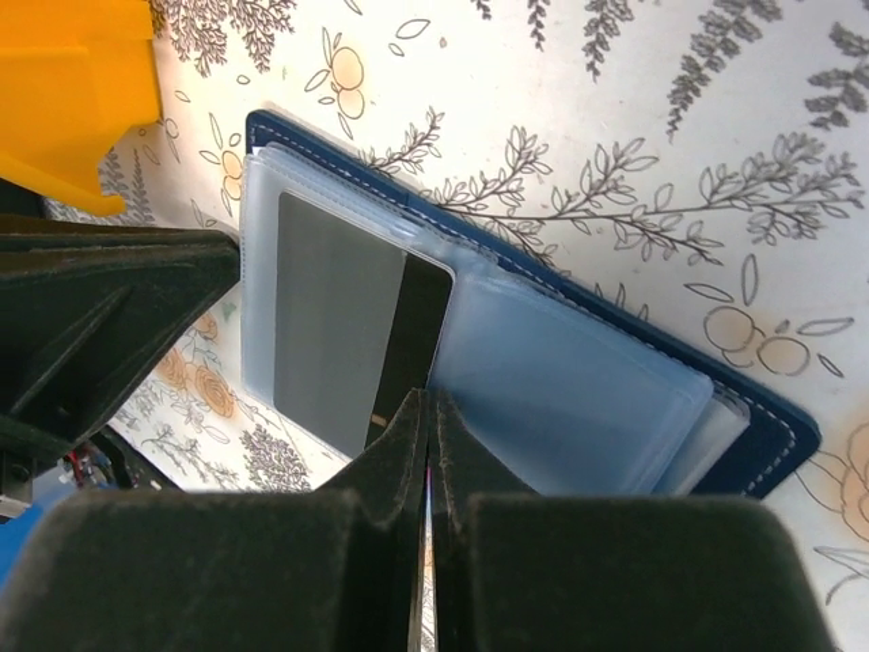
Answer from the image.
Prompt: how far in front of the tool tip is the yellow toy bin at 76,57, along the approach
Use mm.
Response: Around 71mm

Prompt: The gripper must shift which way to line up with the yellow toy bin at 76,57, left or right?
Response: Left

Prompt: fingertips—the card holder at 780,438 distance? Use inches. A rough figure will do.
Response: Around 3in

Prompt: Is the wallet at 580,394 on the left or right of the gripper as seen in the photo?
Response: Right

